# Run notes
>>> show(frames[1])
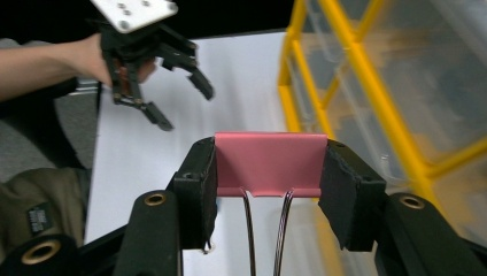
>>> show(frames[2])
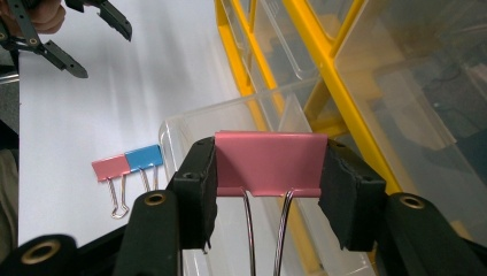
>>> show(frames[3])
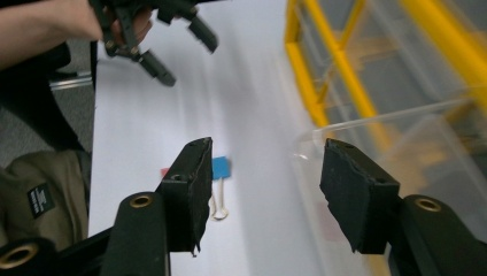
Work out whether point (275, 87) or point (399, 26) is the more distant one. Point (275, 87), it's more distant.
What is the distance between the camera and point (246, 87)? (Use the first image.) Roughly 465 millimeters from the viewpoint.
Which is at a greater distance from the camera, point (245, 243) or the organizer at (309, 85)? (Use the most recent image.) the organizer at (309, 85)
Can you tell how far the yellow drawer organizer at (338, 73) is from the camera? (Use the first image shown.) 230 millimeters from the camera.
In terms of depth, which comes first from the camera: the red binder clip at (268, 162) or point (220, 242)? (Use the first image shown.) Pretty sure it's the red binder clip at (268, 162).
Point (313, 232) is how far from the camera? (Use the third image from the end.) It's roughly 341 millimeters from the lens.
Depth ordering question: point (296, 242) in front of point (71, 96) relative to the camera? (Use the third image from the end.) yes
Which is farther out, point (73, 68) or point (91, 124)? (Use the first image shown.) The farther one is point (91, 124).
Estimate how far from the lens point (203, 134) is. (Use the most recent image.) About 352 millimeters from the camera.
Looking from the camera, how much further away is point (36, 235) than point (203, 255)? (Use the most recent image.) Around 57 millimeters, I think.
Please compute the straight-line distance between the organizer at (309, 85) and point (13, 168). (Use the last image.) Around 492 millimeters.
